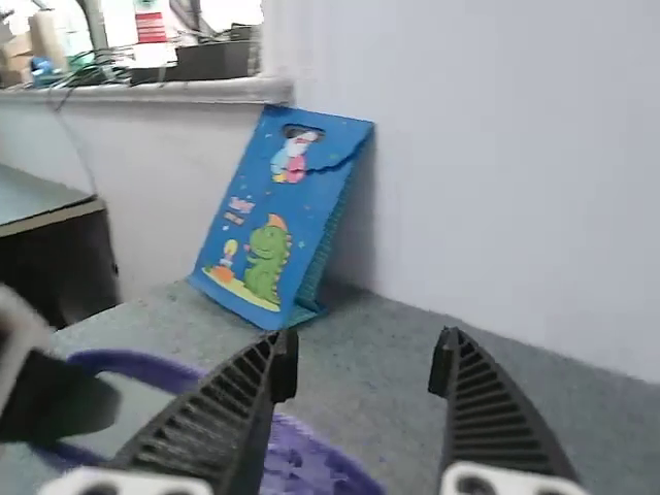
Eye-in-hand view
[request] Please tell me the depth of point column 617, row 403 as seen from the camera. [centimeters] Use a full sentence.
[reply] Point column 617, row 403 appears at a camera distance of 39.3 cm.
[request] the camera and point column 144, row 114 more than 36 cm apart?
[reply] yes
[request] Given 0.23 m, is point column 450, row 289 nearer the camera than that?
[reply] no
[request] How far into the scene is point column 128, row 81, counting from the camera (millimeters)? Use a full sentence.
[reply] Point column 128, row 81 is at a depth of 863 mm.
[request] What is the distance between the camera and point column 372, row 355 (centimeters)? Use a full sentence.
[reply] Seen from the camera, point column 372, row 355 lies at a depth of 48.1 cm.
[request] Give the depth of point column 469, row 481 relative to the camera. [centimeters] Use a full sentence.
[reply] The range from the camera to point column 469, row 481 is 7.2 cm.
